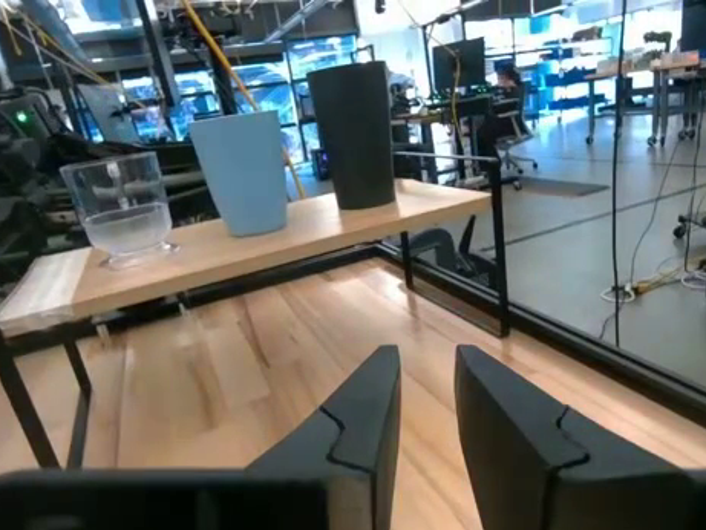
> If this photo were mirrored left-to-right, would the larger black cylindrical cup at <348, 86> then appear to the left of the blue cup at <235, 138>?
Yes
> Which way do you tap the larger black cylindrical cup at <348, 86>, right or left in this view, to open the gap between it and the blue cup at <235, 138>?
Right
